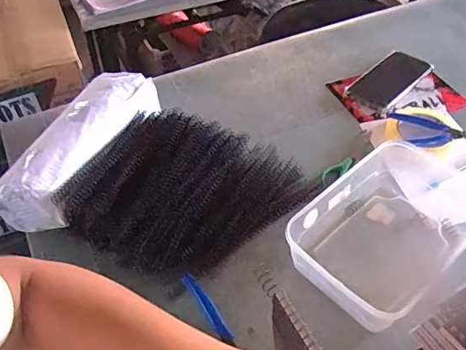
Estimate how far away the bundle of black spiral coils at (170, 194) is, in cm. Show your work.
Opposite edges: (53, 199), (319, 184)
Real size parallel to the image plane ~ 34.1 cm
Apparent size = sqrt((319 - 53)**2 + (199 - 184)**2) = 266 px
Focal length ~ 470 px
Distance = focal length * real size / apparent size = 470 * 34.1 / 266 = 60.3 cm
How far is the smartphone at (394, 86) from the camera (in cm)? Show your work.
Opposite edges: (360, 106), (414, 56)
Real size parallel to the image plane ~ 12.4 cm
Apparent size = sqrt((414 - 360)**2 + (106 - 56)**2) = 74 px
Distance = focal length * real size / apparent size = 470 * 12.4 / 74 = 78.8 cm
